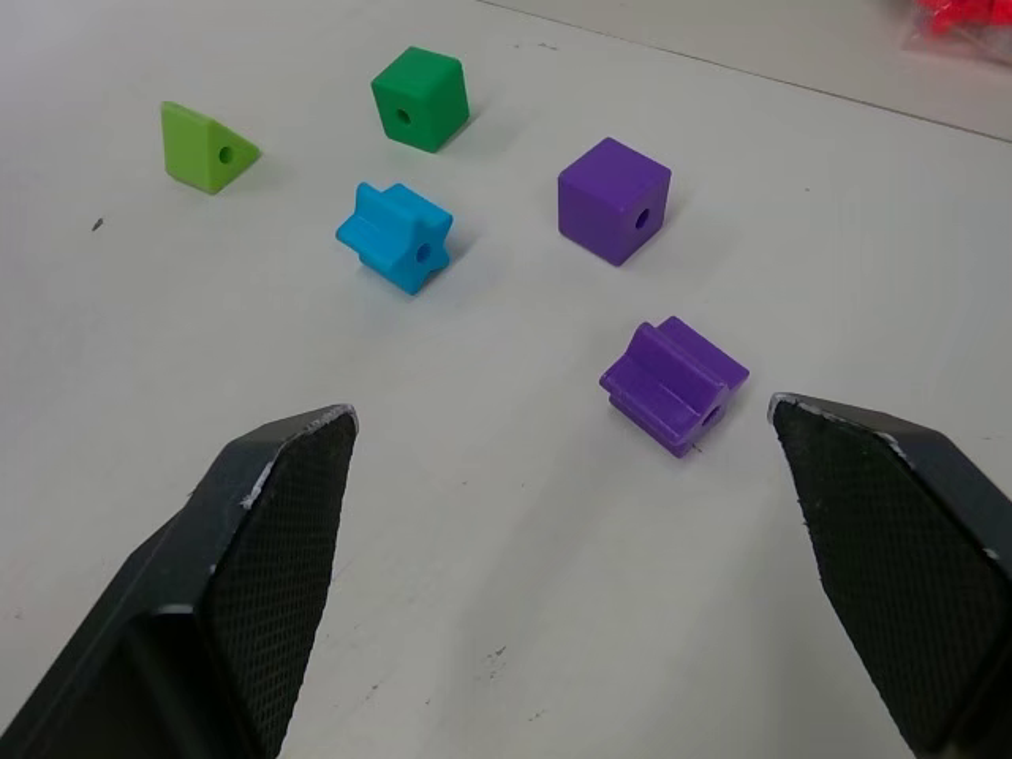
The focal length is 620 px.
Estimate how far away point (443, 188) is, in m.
0.254
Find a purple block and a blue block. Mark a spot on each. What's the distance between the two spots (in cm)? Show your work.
Purple block: pixel (612, 193), depth ≈ 20.6 cm
Blue block: pixel (396, 230), depth ≈ 21.2 cm
Gap in the image plane ≈ 7.4 cm
Depth gap = 21.2 - 20.6 = 0.6 cm
Distance = sqrt(gap in the image plane^2 + depth gap^2) = sqrt(7.4^2 + 0.6^2) = 7.4 cm
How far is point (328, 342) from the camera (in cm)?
21.5
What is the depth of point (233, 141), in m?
0.266
